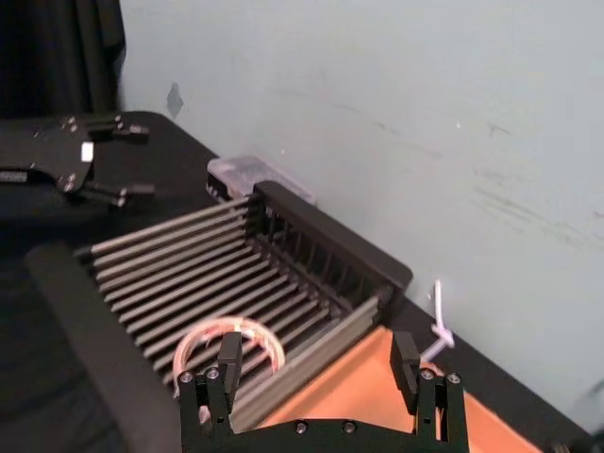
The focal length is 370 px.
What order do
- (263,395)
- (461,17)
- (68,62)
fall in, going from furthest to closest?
(68,62) → (461,17) → (263,395)

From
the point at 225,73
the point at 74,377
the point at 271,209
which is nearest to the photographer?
the point at 74,377

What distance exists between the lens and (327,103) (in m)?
0.471

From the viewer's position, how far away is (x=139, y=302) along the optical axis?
0.371 metres

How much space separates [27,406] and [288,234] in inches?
11.00

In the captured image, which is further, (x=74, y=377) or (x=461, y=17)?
(x=461, y=17)

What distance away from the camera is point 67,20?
31.94 inches

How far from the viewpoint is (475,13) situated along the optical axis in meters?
0.320

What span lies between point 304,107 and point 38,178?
12.57 inches

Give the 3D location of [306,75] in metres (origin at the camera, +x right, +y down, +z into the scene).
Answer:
(0.003, -0.206, 0.485)

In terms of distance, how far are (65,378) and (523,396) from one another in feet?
1.364

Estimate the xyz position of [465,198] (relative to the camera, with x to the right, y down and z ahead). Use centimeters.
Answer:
(16.3, -3.4, 37.4)

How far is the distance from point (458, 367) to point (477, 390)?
27mm

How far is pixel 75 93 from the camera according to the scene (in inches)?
34.82

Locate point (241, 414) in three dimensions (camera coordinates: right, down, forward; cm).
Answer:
(-4.0, 11.5, 23.2)

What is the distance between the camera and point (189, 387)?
14.7cm

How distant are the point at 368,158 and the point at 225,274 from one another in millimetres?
218

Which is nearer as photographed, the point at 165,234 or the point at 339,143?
the point at 165,234

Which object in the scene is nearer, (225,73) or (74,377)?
(74,377)

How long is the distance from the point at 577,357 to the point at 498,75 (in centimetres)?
26.6

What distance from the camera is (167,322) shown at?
358mm

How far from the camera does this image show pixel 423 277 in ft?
1.441

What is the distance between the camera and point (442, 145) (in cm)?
37.7
